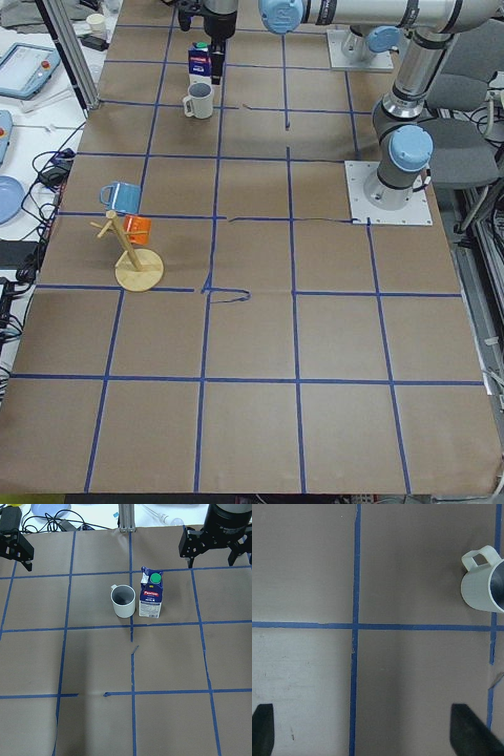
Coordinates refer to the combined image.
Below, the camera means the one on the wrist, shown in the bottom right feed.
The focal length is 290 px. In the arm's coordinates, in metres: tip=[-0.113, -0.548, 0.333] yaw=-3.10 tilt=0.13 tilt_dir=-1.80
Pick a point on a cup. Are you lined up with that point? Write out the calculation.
Cup: pixel (496, 584)
Going straight down, the gripper lands at: (339, 643)
Gap right in the image ~ 0.271 m
Gap up in the image ~ 0.097 m
Image right, in the arm's axes = (cos(yaw), sin(yaw)) = (cos(-3.10), sin(-3.10)) = (-0.999, -0.042)
Image up, in the arm's axes = (-sin(yaw), cos(yaw)) = (0.042, -0.999)
Move = gap right * image right + gap up * image up = 0.271 * (-0.999, -0.042) + 0.097 * (0.042, -0.999) = (-0.267, -0.108) m
New position = tip + move = (-0.113, -0.548) + (-0.267, -0.108) = (-0.380, -0.656) m
Length of the move = sqrt((-0.267)**2 + (-0.108)**2) = 0.288 m
Lined up (within 0.02 m)? 0.288 >= 0.02, so no
